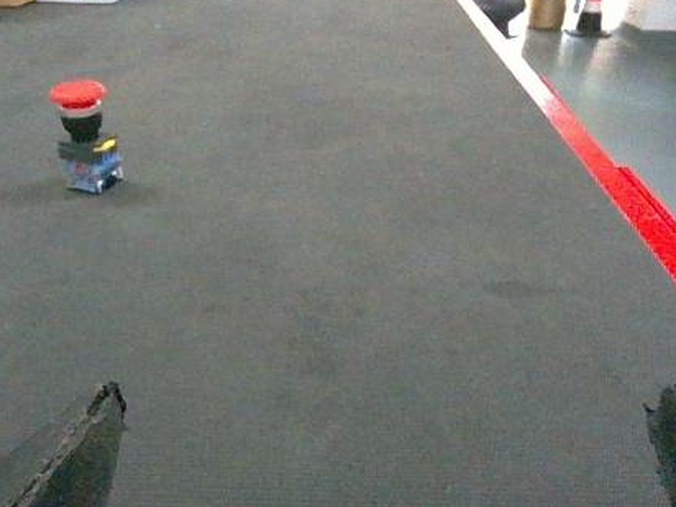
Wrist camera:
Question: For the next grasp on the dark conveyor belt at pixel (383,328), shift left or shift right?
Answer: I'm going with right.

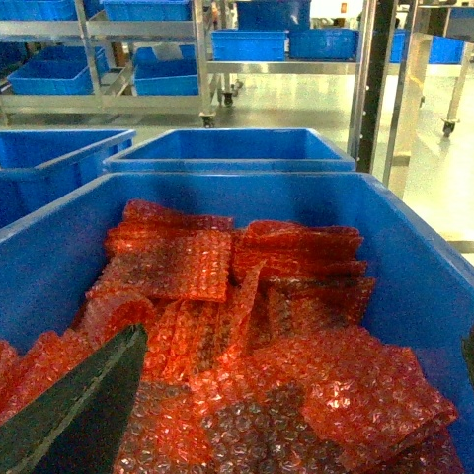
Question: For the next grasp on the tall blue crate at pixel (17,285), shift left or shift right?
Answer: I'm going with left.

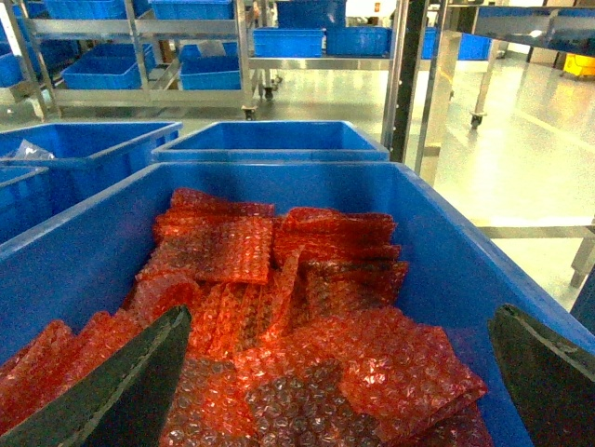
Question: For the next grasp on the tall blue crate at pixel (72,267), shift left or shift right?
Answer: I'm going with left.

